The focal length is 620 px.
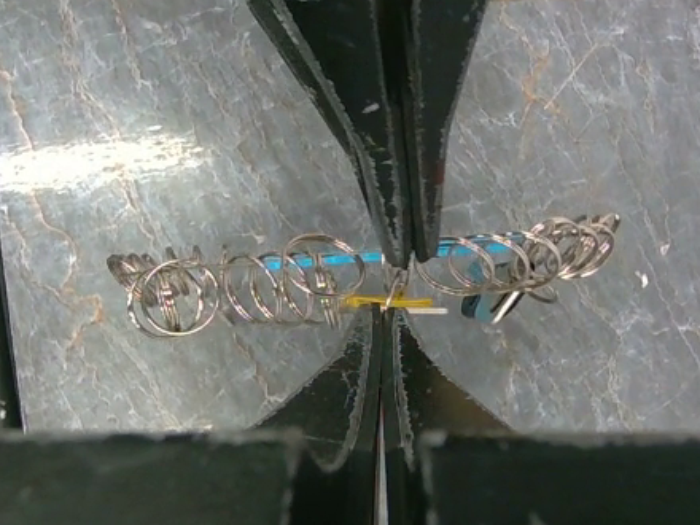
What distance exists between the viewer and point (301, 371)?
1.093 feet

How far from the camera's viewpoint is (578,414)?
35.8cm

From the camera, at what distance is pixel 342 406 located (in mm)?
91

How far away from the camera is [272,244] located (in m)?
0.335

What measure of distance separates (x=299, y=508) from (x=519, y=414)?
333 mm

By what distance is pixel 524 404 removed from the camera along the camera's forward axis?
35.2cm

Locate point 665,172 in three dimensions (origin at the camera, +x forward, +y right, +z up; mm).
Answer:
(381, 201, 57)

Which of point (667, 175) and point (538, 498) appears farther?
point (667, 175)

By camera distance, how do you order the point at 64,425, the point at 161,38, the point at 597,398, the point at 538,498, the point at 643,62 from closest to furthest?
the point at 538,498
the point at 64,425
the point at 161,38
the point at 597,398
the point at 643,62

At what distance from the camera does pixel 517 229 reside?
1.182 ft

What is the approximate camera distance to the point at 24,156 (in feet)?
1.044

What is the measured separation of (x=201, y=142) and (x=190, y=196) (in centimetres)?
3.0

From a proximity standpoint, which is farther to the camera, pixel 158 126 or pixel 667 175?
pixel 667 175

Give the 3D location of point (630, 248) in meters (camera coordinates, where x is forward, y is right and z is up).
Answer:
(0.372, 0.173, 0.008)

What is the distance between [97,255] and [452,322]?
0.190 metres

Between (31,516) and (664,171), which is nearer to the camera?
(31,516)

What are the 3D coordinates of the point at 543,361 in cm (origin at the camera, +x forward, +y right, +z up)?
(35.7, 11.2, -5.8)

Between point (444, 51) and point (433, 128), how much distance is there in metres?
0.017

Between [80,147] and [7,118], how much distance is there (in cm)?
3.7

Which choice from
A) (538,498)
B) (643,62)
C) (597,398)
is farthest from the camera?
(643,62)

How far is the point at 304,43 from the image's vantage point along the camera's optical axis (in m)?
0.103

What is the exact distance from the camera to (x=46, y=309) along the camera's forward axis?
12.40 inches

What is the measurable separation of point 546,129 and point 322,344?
0.609ft
